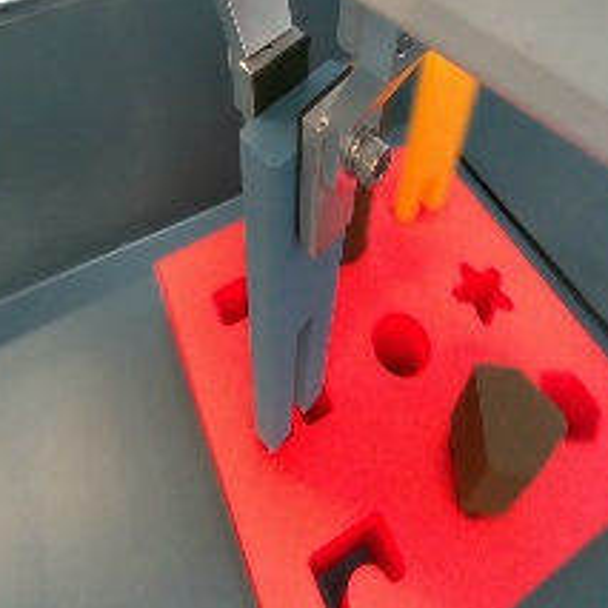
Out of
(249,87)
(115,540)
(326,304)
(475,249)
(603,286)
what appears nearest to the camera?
(249,87)

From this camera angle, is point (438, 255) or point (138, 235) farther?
point (138, 235)

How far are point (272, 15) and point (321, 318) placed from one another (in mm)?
102

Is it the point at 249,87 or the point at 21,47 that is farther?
the point at 21,47

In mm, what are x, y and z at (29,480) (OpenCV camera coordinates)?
(-177, 86, 278)

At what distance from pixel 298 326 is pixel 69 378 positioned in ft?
0.69

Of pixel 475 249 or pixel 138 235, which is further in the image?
pixel 138 235

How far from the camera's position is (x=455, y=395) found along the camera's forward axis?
26.3cm

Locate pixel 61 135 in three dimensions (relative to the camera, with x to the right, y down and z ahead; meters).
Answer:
(-0.177, -0.092, 0.311)

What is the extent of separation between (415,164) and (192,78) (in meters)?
0.18

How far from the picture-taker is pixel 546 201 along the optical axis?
14.91 inches

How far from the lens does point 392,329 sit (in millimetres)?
296

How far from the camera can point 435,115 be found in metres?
0.28

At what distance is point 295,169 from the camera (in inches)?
5.22

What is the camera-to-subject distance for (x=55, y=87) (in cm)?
29.6

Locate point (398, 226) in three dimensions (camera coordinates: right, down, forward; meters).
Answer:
(0.067, -0.042, 0.323)

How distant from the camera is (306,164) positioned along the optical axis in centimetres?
12.9

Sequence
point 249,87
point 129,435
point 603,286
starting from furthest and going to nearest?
point 603,286, point 129,435, point 249,87

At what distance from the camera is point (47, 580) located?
0.828 feet

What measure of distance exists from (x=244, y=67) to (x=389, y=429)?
0.17 m

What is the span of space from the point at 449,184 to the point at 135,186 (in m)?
0.24

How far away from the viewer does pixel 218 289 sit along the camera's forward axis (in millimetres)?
291

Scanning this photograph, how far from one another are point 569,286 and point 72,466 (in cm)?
38.4
